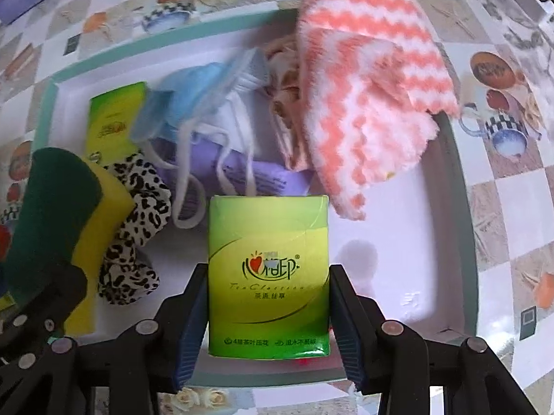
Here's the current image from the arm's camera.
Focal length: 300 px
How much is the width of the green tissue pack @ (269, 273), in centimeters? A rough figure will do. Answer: about 4 cm
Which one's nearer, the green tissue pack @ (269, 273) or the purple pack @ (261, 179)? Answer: the green tissue pack
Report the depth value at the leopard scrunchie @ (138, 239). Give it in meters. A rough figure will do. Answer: about 0.15 m
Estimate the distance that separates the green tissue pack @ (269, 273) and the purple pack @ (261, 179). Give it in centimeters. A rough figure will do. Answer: about 7 cm
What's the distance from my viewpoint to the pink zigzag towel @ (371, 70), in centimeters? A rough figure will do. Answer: about 11 cm
